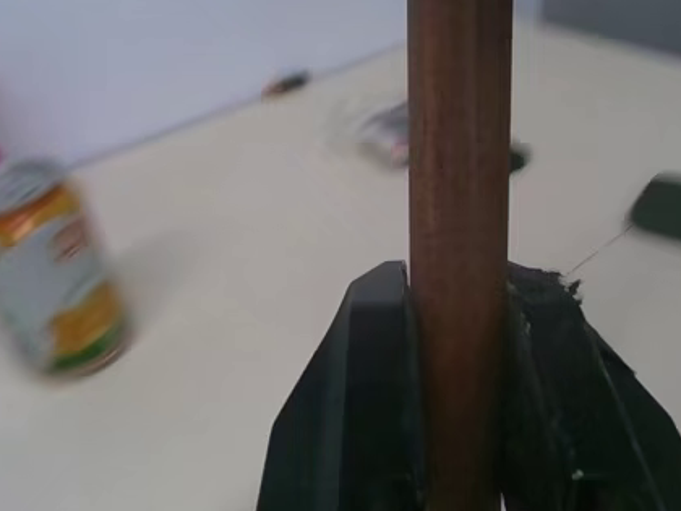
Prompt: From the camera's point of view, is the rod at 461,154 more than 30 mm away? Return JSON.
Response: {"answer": true}

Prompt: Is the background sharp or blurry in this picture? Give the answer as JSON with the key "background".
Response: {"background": "blurry"}

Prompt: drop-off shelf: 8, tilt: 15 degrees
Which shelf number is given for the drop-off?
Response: The drop-off shelf is number 8.

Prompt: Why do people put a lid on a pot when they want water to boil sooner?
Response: A lid traps heat and steam, so the water warms up faster.

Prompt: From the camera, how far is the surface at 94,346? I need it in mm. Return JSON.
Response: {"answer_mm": 385}

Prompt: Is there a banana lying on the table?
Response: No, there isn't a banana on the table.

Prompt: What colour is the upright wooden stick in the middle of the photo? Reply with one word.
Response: Brown

